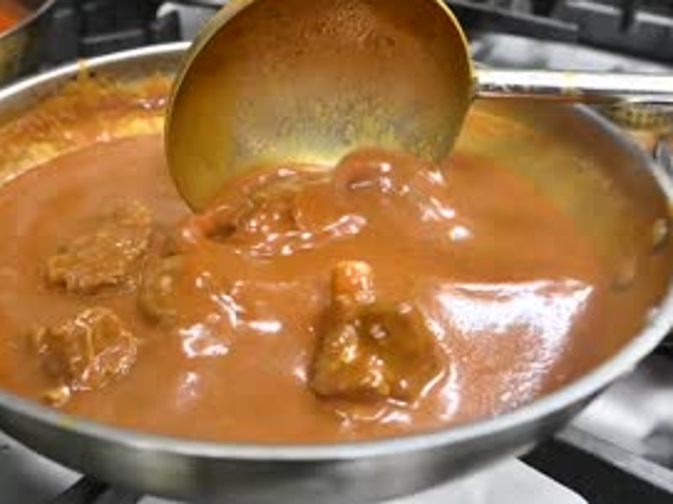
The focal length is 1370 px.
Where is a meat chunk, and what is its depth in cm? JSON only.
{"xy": [373, 343], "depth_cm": 44.8}
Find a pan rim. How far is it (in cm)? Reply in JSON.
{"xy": [259, 453], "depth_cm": 37.0}
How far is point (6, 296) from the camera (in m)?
0.494
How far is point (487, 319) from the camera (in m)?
0.481
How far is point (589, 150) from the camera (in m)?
0.537
